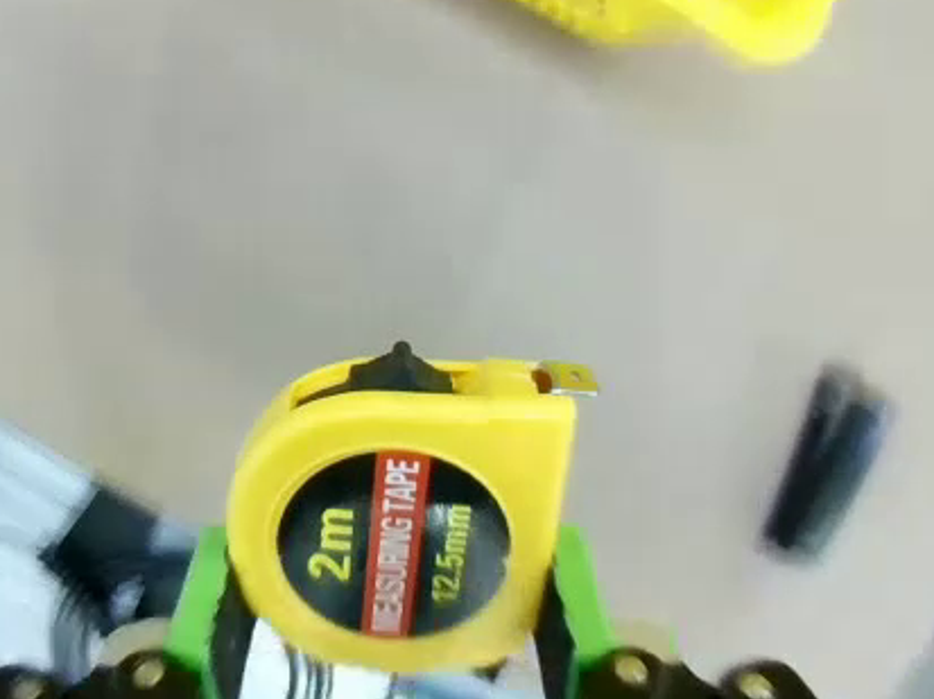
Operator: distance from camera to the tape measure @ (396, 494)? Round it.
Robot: 12 cm
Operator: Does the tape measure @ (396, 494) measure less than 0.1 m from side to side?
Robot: Yes
